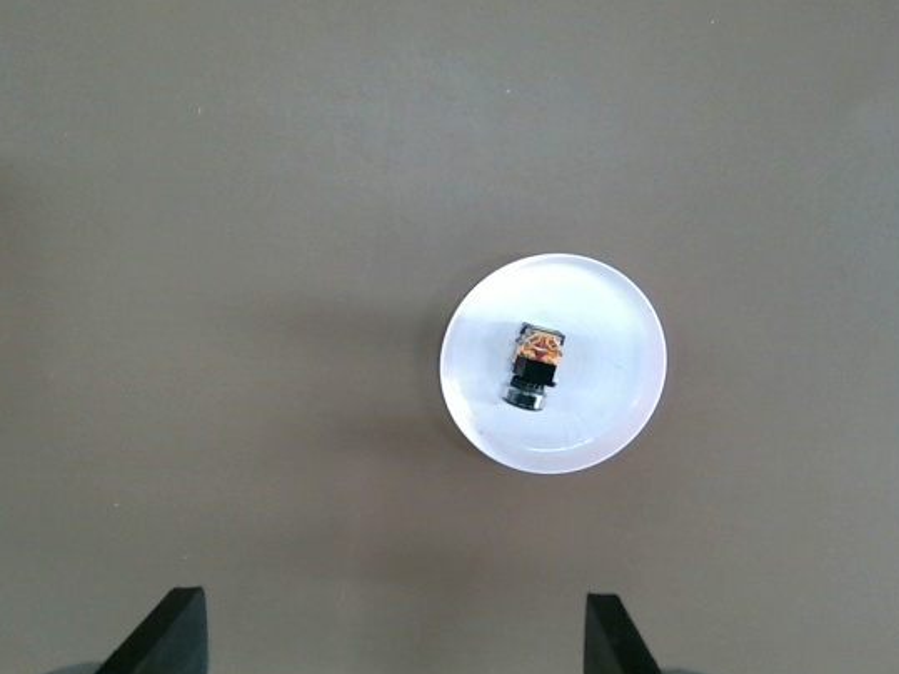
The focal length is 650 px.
Q: up or down in the cam view to aim at the orange switch at (x=536, y=366)
A. down
B. up
A: B.
Q: The gripper needs to line up with the orange switch at (x=536, y=366); what side-to-side move does that take?
A. left: 88 mm
B. right: 88 mm
A: B.
Q: If the gripper moves 500 mm in the direction it points, is it still short of the orange switch at (x=536, y=366), or not?
A. Yes
B. No
A: B.
